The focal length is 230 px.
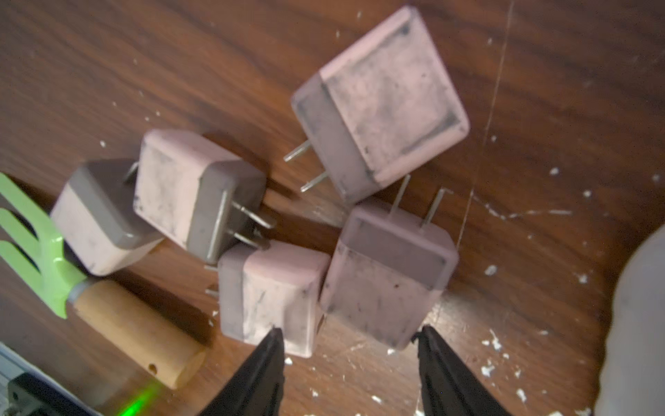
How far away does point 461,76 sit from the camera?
0.280ft

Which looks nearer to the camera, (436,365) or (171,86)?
(436,365)

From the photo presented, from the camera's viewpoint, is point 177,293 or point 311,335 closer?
point 311,335

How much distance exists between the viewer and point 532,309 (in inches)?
3.84

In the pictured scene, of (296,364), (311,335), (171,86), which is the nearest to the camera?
(311,335)

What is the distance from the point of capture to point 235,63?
0.343 ft

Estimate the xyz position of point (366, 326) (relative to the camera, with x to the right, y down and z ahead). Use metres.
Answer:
(0.011, 0.040, 0.085)

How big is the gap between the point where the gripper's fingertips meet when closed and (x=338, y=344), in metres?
0.036

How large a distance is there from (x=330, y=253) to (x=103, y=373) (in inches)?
8.62

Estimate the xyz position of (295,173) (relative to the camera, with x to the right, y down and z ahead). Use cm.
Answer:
(-1.9, -1.6, 11.0)

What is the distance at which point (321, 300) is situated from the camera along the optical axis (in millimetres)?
89

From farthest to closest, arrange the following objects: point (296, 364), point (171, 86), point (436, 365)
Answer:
point (296, 364) > point (171, 86) > point (436, 365)

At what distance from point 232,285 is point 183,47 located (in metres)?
0.105

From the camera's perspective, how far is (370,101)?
72 millimetres

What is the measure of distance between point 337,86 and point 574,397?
15.6cm

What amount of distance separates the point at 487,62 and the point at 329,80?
0.058 m

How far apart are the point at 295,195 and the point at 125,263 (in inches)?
4.00

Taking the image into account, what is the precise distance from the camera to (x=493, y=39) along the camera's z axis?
0.081 meters

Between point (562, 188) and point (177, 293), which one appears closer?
point (562, 188)

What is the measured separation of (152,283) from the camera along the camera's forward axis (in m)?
0.149

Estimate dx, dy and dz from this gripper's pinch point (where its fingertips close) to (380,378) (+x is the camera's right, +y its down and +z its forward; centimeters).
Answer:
(1.8, 3.3, 2.9)

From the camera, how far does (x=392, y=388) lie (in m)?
0.123

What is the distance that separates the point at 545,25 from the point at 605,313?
103mm

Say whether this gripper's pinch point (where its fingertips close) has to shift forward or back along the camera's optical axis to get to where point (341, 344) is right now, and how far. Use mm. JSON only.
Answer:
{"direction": "forward", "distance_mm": 30}

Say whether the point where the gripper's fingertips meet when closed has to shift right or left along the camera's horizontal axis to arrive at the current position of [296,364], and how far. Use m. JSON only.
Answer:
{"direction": "left", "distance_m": 0.029}

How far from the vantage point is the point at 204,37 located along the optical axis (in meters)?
0.105

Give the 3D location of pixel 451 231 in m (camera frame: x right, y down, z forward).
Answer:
(0.048, 0.009, 0.099)
